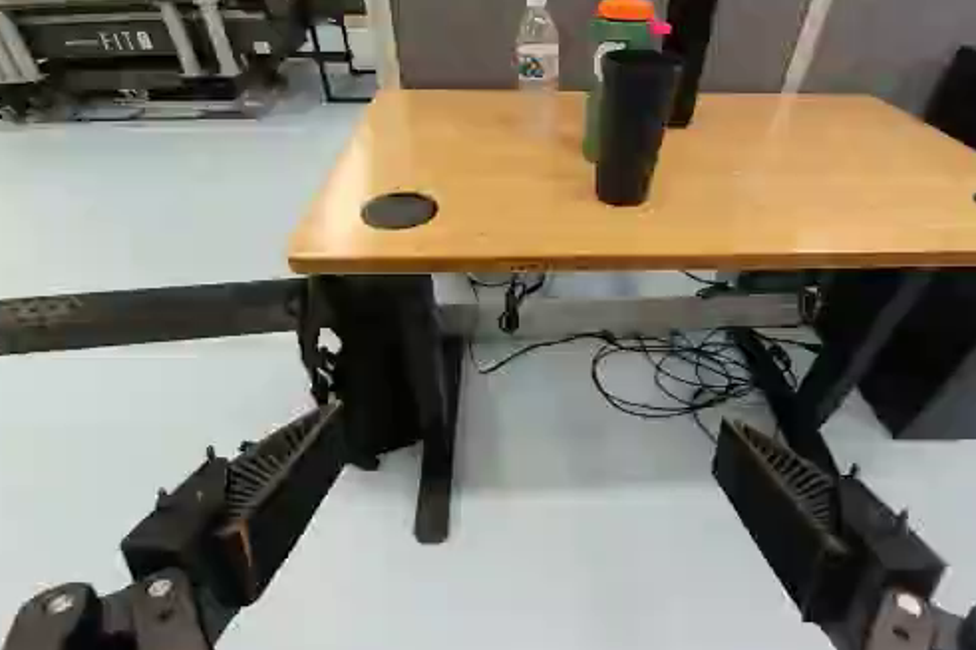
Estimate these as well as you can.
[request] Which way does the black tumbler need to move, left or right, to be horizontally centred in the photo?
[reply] left
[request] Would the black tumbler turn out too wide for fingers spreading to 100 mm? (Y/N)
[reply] N
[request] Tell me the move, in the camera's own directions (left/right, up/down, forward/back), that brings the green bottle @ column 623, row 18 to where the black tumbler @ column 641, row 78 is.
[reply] right: 2 mm, down: 117 mm and back: 82 mm
